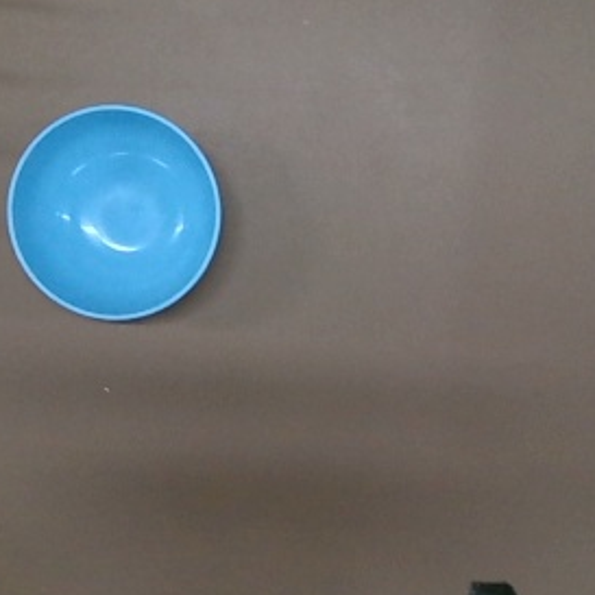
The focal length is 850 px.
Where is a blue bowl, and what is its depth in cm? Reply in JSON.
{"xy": [116, 195], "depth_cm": 56.3}
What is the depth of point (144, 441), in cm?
58.7
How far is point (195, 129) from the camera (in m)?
0.57
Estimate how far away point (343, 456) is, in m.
0.58
